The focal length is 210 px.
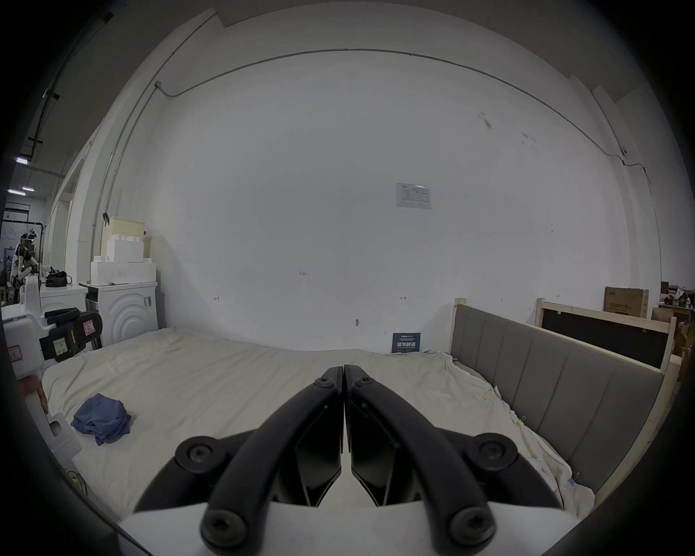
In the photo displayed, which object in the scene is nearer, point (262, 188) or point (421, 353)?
point (421, 353)

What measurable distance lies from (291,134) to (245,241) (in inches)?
32.62

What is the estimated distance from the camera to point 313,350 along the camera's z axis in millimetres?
1221

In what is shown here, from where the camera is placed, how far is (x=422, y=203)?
1.180m

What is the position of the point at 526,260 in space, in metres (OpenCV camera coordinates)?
(1.336, -0.133, 1.149)

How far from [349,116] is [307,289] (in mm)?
1249

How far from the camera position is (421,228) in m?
1.184

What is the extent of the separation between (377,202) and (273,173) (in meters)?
0.722

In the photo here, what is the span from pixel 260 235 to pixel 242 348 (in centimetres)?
70.4

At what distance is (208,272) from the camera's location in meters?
1.244

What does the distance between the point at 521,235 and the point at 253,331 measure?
201.9 centimetres

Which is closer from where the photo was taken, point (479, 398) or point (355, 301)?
point (479, 398)

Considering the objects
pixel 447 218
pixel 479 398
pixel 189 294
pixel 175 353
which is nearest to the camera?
pixel 479 398

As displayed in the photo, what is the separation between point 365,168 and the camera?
3.891 feet

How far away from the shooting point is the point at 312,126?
3.898 feet

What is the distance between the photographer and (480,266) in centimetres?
117.2

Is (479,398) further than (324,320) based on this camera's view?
No

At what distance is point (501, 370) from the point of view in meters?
0.574

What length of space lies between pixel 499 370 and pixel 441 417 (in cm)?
29.8

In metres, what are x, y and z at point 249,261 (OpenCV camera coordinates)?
(-0.635, -0.113, 1.228)

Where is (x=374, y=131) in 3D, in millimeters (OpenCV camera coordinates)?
(187, -1015, 1176)

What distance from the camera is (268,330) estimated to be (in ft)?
4.034

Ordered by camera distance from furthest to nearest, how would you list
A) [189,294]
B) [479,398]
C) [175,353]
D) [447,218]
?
1. [189,294]
2. [447,218]
3. [175,353]
4. [479,398]
